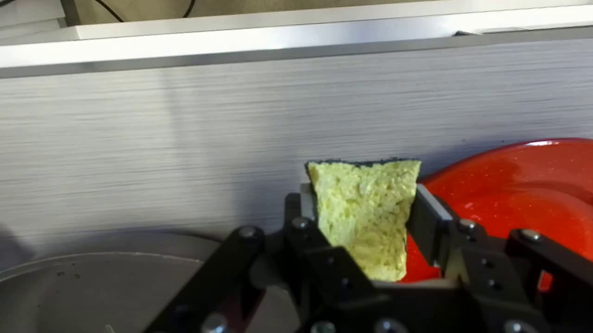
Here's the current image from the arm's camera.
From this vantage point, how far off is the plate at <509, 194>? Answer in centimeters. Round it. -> I'd estimate 24 cm.
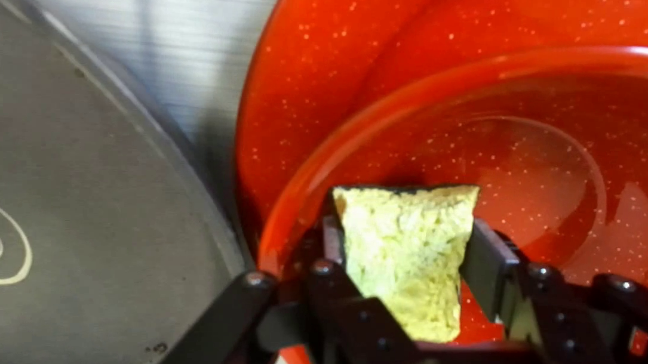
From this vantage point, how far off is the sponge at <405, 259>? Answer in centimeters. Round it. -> I'd estimate 16 cm.
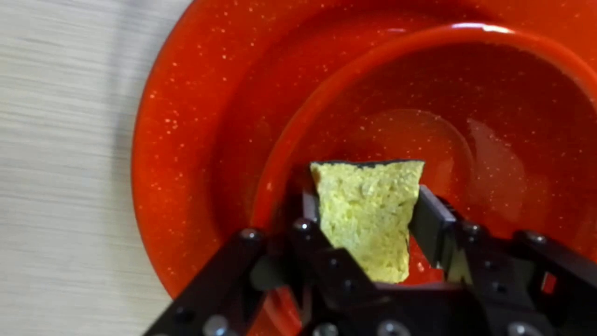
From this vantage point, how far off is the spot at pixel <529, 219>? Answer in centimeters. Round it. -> I'd estimate 19 cm.
